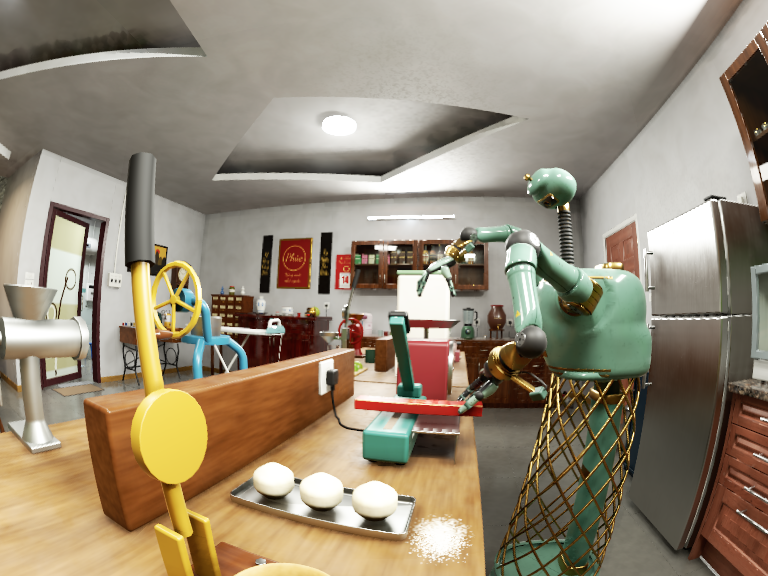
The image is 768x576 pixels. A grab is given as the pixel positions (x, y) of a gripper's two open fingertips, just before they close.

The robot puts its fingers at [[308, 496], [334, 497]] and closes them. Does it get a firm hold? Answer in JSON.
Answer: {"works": false, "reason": "too_narrow"}

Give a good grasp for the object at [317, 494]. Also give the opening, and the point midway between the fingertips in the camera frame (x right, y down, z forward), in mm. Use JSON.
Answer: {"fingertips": [[292, 498], [350, 496]], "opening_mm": 79, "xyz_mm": [-83, 281, 398]}

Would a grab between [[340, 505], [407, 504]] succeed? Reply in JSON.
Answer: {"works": true}

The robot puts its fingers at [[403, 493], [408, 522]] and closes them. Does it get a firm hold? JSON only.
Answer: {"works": false, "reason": "slips"}

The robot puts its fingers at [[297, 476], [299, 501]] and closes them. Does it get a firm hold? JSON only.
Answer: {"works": false, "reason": "slips"}

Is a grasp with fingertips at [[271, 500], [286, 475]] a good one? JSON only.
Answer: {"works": true}

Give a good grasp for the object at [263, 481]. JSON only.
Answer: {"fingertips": [[244, 483], [303, 485]]}

